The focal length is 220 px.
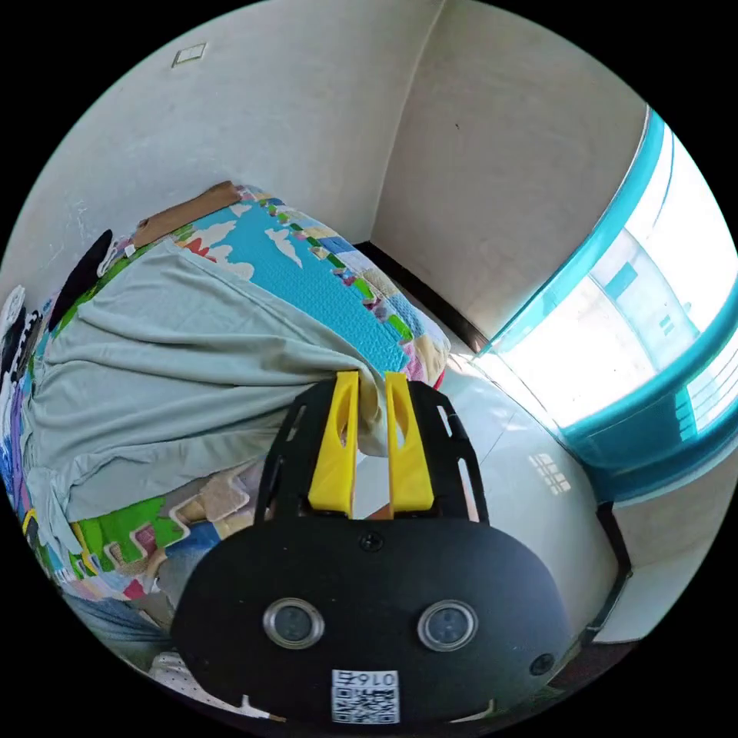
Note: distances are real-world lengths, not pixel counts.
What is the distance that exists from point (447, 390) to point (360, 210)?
1536mm

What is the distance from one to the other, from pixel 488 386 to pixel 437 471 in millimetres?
1807

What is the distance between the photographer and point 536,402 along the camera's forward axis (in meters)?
1.625

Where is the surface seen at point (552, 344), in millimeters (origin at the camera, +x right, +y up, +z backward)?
(1350, 231, -1271)

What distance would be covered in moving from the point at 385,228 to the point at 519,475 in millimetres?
2237

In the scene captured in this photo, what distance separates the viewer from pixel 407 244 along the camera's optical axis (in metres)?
1.581

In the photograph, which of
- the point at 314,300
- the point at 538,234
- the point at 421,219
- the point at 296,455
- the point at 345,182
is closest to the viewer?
the point at 296,455

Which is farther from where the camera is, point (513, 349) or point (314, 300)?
point (513, 349)

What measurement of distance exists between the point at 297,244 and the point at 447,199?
4.155 ft

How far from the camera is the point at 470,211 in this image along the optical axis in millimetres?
1088

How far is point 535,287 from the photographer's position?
1.107 m

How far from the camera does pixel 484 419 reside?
1.454 meters

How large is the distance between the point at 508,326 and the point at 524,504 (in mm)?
1331

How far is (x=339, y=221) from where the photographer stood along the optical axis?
1376mm

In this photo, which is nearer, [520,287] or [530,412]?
[520,287]

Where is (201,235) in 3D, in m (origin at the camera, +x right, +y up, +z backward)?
(-0.530, 0.434, -0.465)

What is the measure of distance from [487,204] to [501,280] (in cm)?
52.6

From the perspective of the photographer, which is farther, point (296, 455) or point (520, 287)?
point (520, 287)

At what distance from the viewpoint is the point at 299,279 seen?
1.419ft

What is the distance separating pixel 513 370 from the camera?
1.675 meters

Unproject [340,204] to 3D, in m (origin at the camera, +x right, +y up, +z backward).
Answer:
(-0.219, 1.214, -1.252)

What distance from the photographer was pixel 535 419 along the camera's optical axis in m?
1.550

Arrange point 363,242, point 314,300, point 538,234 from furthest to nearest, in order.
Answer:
point 363,242 → point 538,234 → point 314,300
